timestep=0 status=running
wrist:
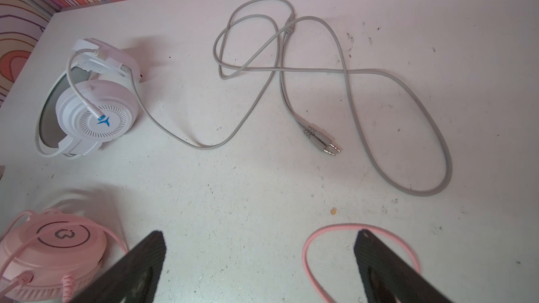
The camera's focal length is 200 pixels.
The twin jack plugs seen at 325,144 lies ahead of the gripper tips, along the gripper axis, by 14.8 centimetres.
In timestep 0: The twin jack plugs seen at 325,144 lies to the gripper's right.
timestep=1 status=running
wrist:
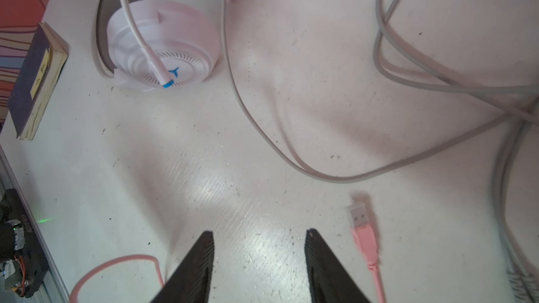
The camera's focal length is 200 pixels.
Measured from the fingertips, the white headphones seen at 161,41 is 15.3 centimetres away.
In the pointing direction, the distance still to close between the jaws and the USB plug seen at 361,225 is 4.6 centimetres.
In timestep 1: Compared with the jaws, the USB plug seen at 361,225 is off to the right.
